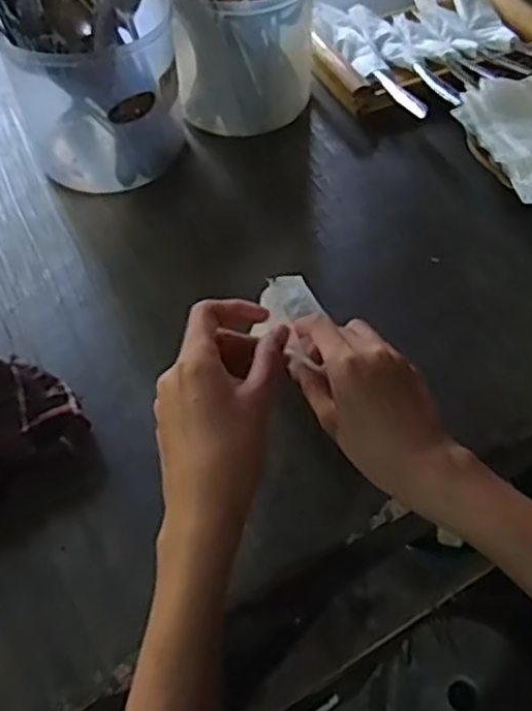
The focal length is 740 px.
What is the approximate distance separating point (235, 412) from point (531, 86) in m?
0.472

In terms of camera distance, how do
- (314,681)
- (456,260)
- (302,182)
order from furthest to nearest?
1. (314,681)
2. (302,182)
3. (456,260)

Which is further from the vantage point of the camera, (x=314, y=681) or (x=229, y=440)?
(x=314, y=681)

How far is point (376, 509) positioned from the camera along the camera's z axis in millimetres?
466

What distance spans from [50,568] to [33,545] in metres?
0.018

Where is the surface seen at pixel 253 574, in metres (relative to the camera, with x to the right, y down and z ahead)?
(-0.006, 0.124, 0.444)

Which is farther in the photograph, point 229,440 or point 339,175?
point 339,175

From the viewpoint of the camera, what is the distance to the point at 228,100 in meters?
0.662

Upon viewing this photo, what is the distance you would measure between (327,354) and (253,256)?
18.3cm

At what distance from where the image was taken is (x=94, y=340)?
0.555 m

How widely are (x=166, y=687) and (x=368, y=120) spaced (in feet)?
1.734

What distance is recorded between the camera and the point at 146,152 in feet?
2.090

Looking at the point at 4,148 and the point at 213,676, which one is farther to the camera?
the point at 4,148

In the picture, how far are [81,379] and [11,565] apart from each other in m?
0.133

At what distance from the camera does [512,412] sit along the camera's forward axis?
0.502 m

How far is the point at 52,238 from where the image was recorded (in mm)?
618

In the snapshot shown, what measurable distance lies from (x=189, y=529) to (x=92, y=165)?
0.416 metres

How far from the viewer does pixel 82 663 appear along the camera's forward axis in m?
0.422

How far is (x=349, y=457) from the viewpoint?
1.440ft

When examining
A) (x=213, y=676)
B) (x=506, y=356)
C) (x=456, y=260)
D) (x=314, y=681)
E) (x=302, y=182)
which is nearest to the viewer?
(x=213, y=676)

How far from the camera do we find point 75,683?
16.40 inches

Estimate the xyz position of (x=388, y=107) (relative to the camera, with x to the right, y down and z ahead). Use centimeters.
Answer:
(12.0, -24.1, 68.9)

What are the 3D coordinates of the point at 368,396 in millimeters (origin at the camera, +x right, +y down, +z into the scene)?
(59, 22, 426)
